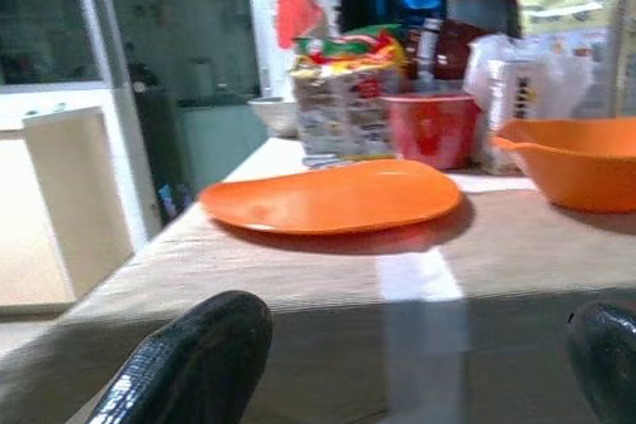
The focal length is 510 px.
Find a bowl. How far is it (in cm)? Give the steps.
Location: (279, 112)
Endpoints: (273, 97), (273, 134)
Span in pixels = 134 - 97 = 37 px
Real span ~ 6.4 cm
Distance from the camera = focal length * real span / span in pixels = 510 * 6.4 / 37 = 88.2 cm
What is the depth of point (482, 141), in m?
0.548
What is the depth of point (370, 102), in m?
0.610
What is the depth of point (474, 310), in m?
0.270
